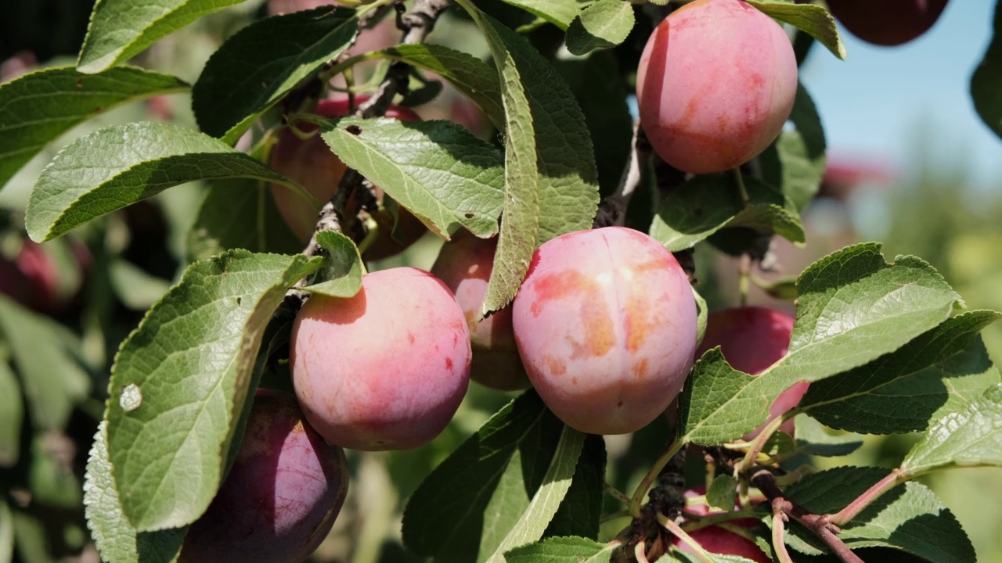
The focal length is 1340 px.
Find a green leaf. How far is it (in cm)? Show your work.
Position in the image: (820, 337)
Edges: (683, 427), (931, 267)
Span in pixels = √((931 - 683)² + (427 - 267)²) = 295 px
Real span ≈ 6.6 cm
Distance from the camera = focal length · real span / span in pixels = 1340 · 6.6 / 295 = 30.0 cm
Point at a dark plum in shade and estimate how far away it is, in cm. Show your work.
Position in the image: (755, 349)
Edges: (729, 309), (793, 432)
Span in pixels = √((793 - 729)² + (432 - 309)²) = 139 px
Real span ≈ 3.7 cm
Distance from the camera = focal length · real span / span in pixels = 1340 · 3.7 / 139 = 35.7 cm
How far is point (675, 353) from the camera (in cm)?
28.4
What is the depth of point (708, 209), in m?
0.331
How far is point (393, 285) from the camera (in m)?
0.290
